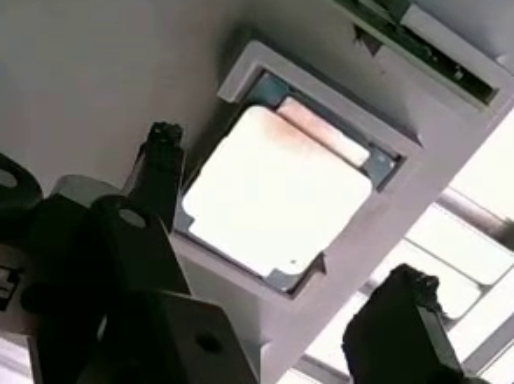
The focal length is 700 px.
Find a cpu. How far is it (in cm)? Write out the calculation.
Pixel: (273, 192)
Endpoints: (210, 158), (331, 241)
Size in pixels = sqrt((331 - 210)^2 + (241 - 158)^2) = 147 px
Physical size ≈ 4.3 cm
Depth = focal length * physical size / size in pixels = 700 * 4.3 / 147 = 20.5 cm
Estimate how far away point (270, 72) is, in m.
0.181
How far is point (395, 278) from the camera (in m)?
0.148
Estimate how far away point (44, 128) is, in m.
0.202
